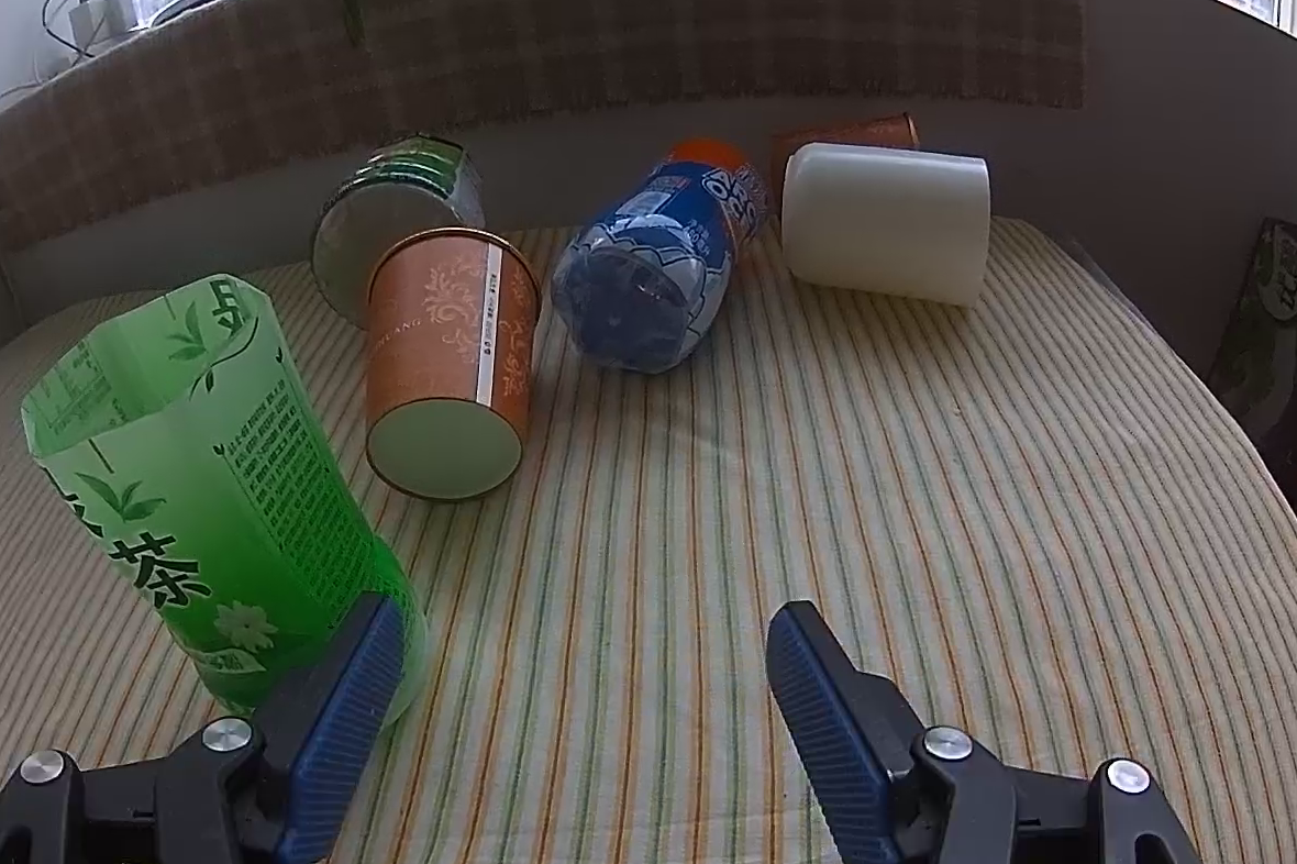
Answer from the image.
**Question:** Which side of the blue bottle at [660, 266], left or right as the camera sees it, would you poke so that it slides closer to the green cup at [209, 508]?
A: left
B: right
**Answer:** B

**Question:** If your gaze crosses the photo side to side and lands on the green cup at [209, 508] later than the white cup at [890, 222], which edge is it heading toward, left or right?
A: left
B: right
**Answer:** A

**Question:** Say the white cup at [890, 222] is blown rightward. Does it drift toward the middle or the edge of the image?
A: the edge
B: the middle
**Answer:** A

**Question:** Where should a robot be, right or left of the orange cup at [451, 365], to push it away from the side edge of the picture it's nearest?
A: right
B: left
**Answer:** B

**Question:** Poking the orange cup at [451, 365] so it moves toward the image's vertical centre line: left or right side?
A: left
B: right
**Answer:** A

